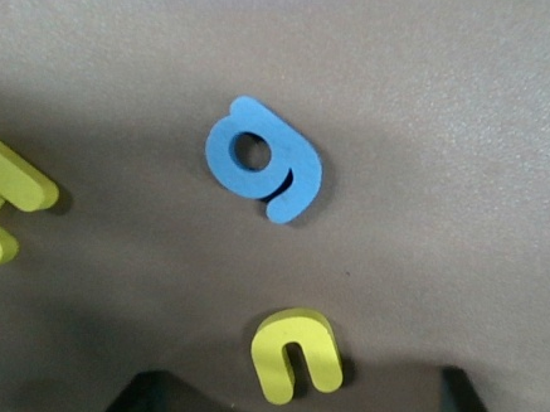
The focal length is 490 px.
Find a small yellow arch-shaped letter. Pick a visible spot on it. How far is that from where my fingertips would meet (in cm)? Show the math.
Where the fingertips would meet: at (302, 379), depth ≈ 16.4 cm
Small yellow arch-shaped letter: at (302, 326), depth ≈ 13.7 cm
Forward = object depth - fingertip depth = 13.7 - 16.4 = -2.7 cm
Right of the fingertips ≈ 0.2 cm
Down from the fingertips ≈ -2.5 cm
Distance = √(forward² + right² + down²) = √((-2.7)² + 0.2² + (-2.5)²) = 3.7 cm
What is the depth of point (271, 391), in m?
0.139
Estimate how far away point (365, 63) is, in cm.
13.5
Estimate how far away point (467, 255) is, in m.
0.142
